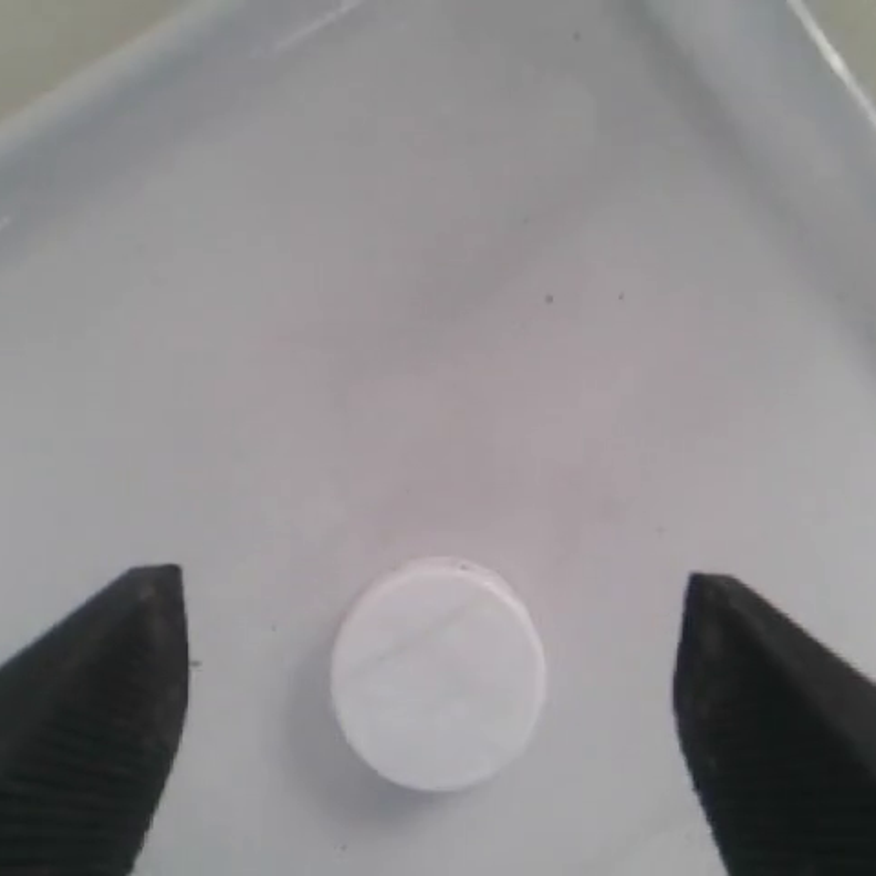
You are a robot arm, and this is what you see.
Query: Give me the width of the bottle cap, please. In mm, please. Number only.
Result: 39
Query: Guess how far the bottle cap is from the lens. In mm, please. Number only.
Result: 161
